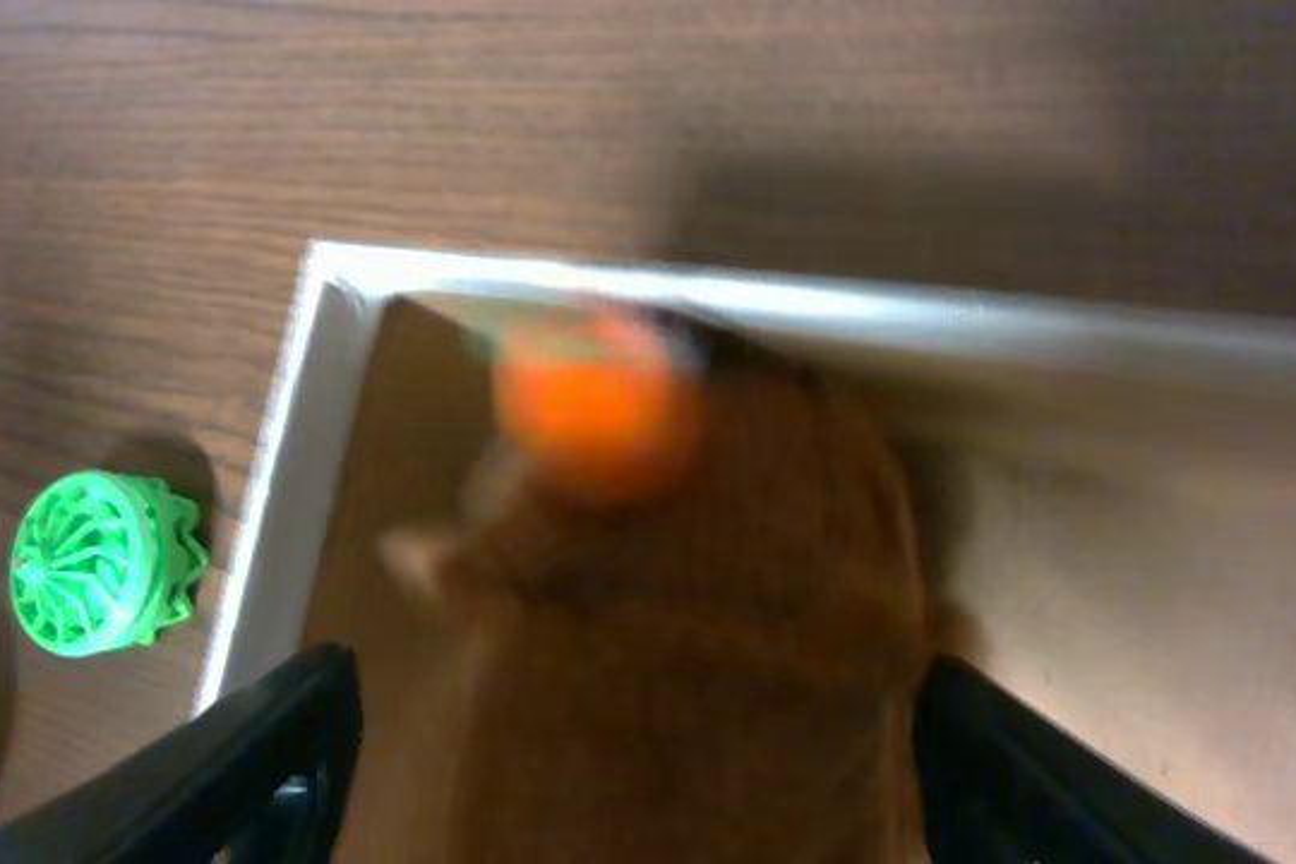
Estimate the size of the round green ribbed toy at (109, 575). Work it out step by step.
True size: about 5.1 cm
Endpoints: (90, 470), (122, 647)
Size in pixels = sqrt((122 - 90)^2 + (647 - 470)^2) = 180 px
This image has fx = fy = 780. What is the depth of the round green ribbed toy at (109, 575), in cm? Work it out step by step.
Distance from the camera = focal length * true size / size in pixels = 780 * 5.1 / 180 = 22.1 cm
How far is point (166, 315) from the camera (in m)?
0.25
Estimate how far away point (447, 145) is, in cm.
22.5
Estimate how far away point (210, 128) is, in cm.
25.7
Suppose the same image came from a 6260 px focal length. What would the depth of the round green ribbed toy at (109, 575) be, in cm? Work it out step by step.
Distance from the camera = focal length * true size / size in pixels = 6260 * 5.1 / 180 = 177.4 cm
